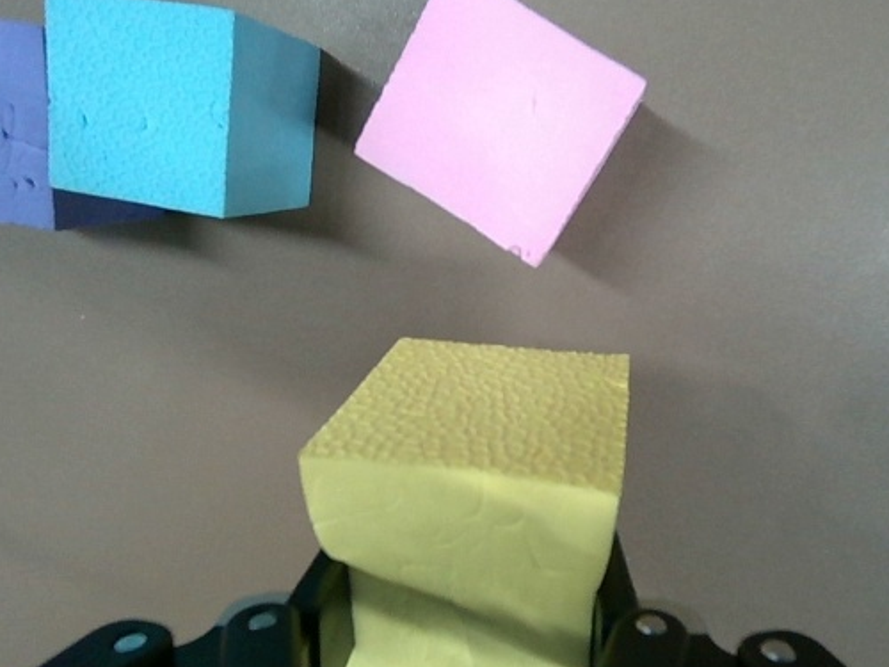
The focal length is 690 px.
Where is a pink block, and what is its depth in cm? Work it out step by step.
Pixel: (498, 120)
Opposite edges: (402, 56), (595, 176)
Size in the image = √((595 - 402)² + (176 - 56)²) = 227 px
Real size ≈ 6.4 cm
Distance from the camera = focal length · real size / size in the image = 690 · 6.4 / 227 = 19.5 cm
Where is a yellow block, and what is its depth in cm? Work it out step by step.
Pixel: (463, 481)
Opposite edges: (315, 526), (609, 550)
Size in the image = √((609 - 315)² + (550 - 526)²) = 295 px
Real size ≈ 5.6 cm
Distance from the camera = focal length · real size / size in the image = 690 · 5.6 / 295 = 13.1 cm
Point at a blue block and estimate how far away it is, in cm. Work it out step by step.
Pixel: (182, 104)
Opposite edges: (162, 205), (190, 6)
Size in the image = √((190 - 162)² + (205 - 6)²) = 201 px
Real size ≈ 5.8 cm
Distance from the camera = focal length · real size / size in the image = 690 · 5.8 / 201 = 19.9 cm
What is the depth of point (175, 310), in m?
0.283
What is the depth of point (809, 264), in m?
0.249
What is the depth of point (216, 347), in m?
0.284
